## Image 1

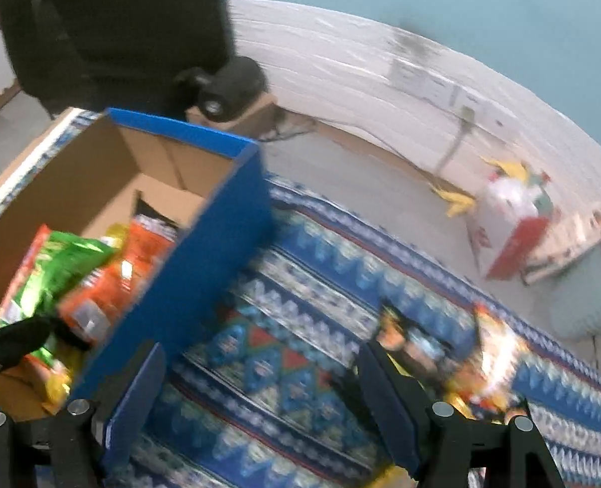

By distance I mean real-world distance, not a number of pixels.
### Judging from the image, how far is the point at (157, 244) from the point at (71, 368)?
~14.3 cm

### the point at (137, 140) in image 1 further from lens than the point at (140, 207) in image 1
Yes

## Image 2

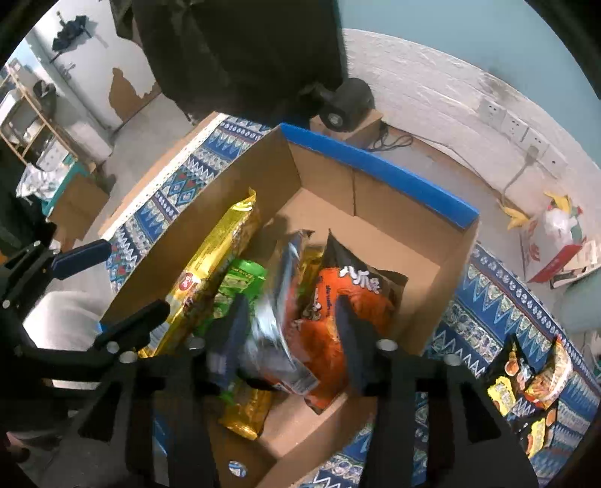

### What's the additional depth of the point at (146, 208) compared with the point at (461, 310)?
~17.6 cm

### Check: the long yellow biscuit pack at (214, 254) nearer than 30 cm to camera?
Yes

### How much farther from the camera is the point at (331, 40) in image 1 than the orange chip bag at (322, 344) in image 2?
52.4 cm

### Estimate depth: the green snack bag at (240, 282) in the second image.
~21.7 cm

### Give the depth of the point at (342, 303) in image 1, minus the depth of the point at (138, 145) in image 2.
-96.8 cm

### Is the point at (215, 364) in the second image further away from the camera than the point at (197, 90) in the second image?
No

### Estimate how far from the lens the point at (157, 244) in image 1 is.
~22.9 cm

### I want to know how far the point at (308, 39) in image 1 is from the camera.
~71.9 cm

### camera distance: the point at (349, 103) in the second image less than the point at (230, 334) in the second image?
No

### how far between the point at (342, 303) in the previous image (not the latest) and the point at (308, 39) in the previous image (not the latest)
~75.1 cm

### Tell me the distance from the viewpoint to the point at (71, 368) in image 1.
~20.4 cm

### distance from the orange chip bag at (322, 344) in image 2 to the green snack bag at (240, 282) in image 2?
~9.9 cm

